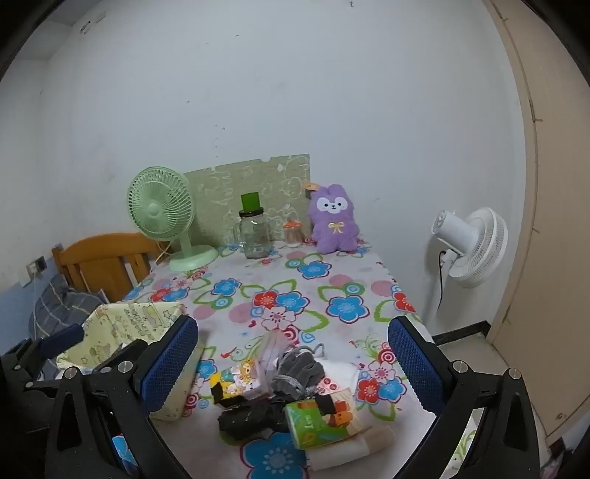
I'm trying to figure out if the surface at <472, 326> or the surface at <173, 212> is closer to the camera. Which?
The surface at <173, 212> is closer to the camera.
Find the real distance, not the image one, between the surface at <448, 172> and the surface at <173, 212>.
About 938 mm.
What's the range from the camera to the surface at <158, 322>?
Its depth is about 310 mm.
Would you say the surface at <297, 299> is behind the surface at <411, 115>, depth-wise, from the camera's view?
No.
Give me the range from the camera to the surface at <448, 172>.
The camera is 675 mm from the surface at <448, 172>.
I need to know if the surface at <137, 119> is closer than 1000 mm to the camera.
Yes.
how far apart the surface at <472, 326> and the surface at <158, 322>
About 1498 mm, straight-line.
